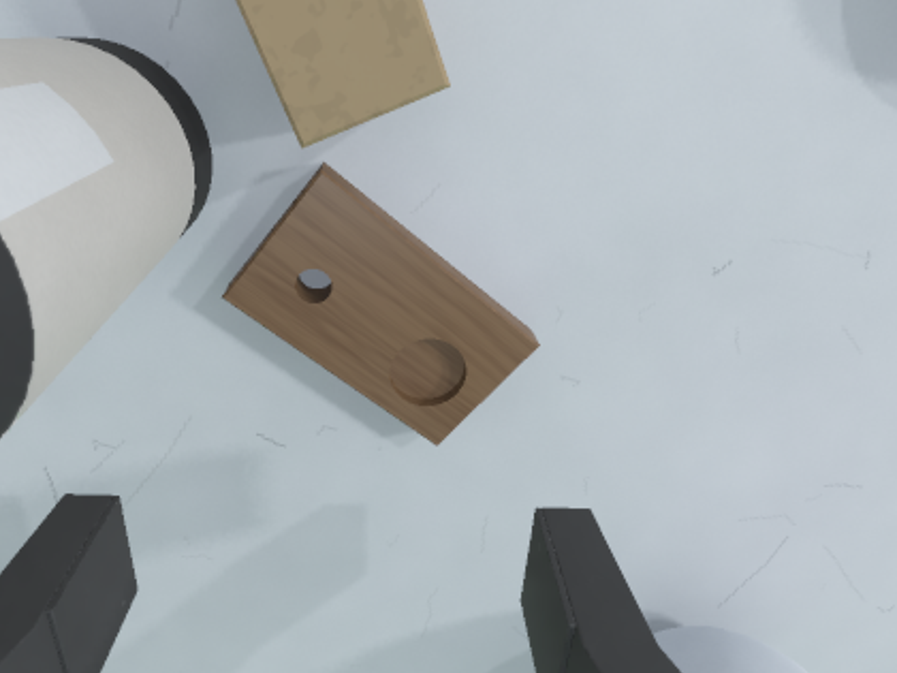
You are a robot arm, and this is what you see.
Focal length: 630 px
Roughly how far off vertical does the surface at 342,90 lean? Approx. 90 degrees
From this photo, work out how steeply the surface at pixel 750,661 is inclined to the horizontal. Approx. 78 degrees
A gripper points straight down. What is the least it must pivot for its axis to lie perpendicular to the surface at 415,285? Approx. 0 degrees
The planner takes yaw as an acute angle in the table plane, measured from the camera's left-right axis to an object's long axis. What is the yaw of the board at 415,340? Approx. 42 degrees
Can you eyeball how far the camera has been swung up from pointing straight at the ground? Approx. 27 degrees
